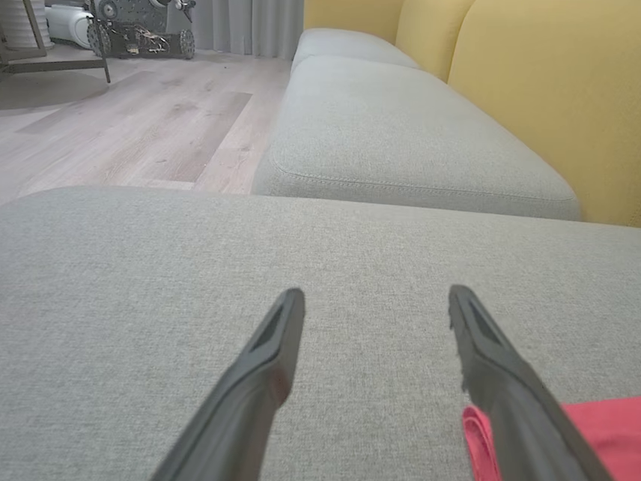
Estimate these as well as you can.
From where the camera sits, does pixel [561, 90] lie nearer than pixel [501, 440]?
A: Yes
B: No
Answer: B: No
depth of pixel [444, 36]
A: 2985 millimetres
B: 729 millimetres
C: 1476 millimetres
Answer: C: 1476 millimetres
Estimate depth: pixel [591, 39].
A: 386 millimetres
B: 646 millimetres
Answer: B: 646 millimetres
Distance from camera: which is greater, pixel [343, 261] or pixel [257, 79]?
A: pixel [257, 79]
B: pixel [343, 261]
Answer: A: pixel [257, 79]
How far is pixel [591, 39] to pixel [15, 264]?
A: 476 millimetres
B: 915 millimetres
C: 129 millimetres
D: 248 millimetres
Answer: B: 915 millimetres
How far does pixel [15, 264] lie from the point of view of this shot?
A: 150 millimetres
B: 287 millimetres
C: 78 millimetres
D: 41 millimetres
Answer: B: 287 millimetres
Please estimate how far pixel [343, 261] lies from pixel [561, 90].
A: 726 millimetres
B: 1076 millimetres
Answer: A: 726 millimetres
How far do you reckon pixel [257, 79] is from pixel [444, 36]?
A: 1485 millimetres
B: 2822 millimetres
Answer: A: 1485 millimetres
